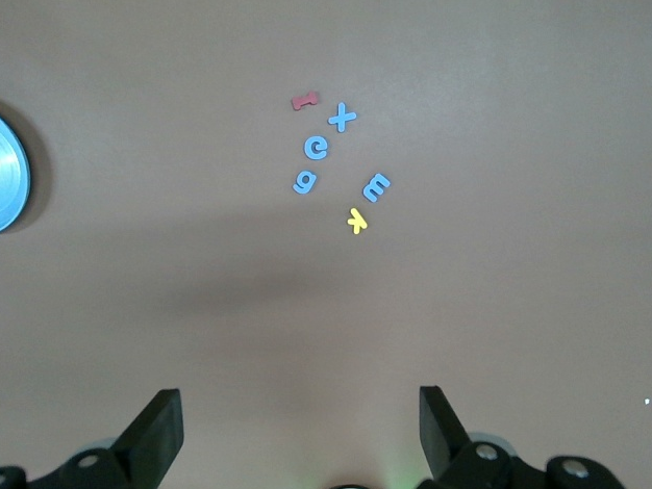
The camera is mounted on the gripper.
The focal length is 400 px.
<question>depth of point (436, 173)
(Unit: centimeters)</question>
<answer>It's about 55.9 centimeters away.</answer>
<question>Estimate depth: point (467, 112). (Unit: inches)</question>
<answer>Around 21.2 inches.</answer>
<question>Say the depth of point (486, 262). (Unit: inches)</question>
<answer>Looks like 23.0 inches.</answer>
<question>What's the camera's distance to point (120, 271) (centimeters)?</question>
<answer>Depth: 61.3 centimeters.</answer>
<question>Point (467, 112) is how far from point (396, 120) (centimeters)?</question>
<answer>My estimate is 9.5 centimeters.</answer>
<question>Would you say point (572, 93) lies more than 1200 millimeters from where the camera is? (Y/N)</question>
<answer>N.</answer>
